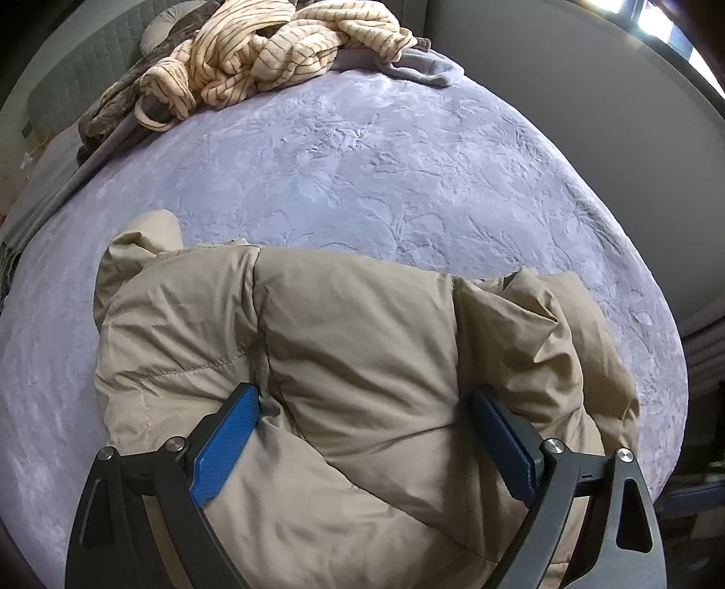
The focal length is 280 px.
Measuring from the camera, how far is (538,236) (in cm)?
22.8

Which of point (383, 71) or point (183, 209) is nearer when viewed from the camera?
point (183, 209)

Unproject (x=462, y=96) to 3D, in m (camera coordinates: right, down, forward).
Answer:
(0.162, -0.338, 0.330)

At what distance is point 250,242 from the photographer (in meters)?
0.23

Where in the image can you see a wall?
[566,91]

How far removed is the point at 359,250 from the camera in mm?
222

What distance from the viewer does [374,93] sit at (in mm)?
343

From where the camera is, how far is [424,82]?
0.35 meters

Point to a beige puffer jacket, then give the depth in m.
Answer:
(354, 344), 0.104 m

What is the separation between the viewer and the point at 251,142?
0.30 m

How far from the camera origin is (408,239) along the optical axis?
0.738 feet

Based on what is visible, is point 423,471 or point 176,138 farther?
point 176,138

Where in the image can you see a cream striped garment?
[271, 54]

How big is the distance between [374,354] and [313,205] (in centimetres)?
18.3

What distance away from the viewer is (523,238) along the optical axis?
0.23 m

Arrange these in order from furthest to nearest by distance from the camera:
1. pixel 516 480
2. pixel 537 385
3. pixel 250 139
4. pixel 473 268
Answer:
1. pixel 250 139
2. pixel 473 268
3. pixel 537 385
4. pixel 516 480

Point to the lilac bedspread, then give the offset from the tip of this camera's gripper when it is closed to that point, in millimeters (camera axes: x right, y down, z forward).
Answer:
[362,158], offset (1, -190, 131)

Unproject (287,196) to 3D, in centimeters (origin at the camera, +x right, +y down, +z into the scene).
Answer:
(-7.1, -10.5, 24.4)

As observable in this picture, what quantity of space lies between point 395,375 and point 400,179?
0.694 feet

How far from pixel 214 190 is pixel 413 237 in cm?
21.7

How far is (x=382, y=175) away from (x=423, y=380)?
0.21 m
